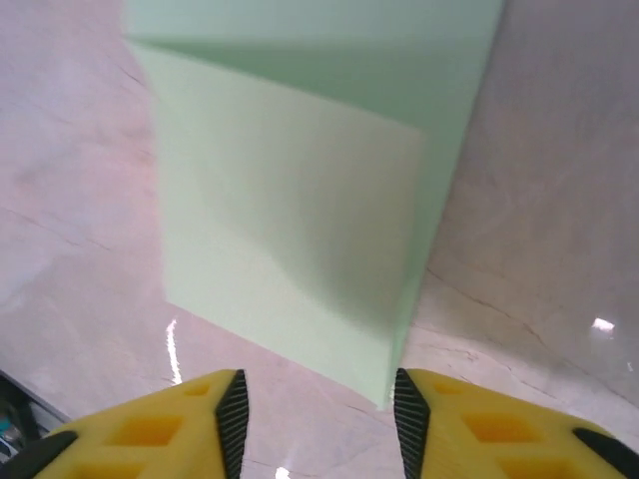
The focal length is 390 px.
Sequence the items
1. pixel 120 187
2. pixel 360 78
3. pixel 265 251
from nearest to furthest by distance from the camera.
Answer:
pixel 360 78, pixel 265 251, pixel 120 187

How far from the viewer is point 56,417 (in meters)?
0.277

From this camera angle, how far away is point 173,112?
121 millimetres

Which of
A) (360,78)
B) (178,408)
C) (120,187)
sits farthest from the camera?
(120,187)

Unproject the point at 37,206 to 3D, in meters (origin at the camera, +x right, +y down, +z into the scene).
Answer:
(-0.128, -0.016, 0.179)

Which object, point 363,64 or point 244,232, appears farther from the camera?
point 244,232

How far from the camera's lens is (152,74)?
12.0 centimetres

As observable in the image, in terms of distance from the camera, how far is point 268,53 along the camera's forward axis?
0.100m

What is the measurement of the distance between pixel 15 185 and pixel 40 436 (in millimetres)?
234

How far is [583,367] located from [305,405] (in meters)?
0.091

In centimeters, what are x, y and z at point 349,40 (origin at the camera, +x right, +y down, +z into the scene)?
(0.8, -4.6, 8.9)

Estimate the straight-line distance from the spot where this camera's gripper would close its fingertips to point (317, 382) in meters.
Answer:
0.047

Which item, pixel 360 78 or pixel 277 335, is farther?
pixel 277 335

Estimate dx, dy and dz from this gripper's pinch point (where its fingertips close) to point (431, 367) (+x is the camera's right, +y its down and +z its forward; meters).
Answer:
(0.032, 0.002, 0.020)

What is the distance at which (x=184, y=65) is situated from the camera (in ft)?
0.370

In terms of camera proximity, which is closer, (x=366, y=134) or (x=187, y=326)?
(x=366, y=134)

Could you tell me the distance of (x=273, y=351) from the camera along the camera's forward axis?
0.142 m

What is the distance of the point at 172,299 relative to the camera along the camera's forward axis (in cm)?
15.9

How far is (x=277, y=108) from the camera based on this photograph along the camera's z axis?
104mm

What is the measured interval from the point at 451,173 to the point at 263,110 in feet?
0.172

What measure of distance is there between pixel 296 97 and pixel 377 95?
0.87 inches

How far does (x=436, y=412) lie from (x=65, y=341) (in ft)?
0.743

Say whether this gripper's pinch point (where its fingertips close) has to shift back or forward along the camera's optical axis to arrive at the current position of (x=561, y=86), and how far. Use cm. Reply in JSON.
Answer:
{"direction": "back", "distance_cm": 1.8}

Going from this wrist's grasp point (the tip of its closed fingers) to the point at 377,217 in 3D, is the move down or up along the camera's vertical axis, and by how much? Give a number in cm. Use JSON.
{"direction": "up", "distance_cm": 4.1}

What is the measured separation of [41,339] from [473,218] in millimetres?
258

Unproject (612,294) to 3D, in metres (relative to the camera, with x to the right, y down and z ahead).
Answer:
(0.064, 0.012, 0.084)

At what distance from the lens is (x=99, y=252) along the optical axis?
0.170 m
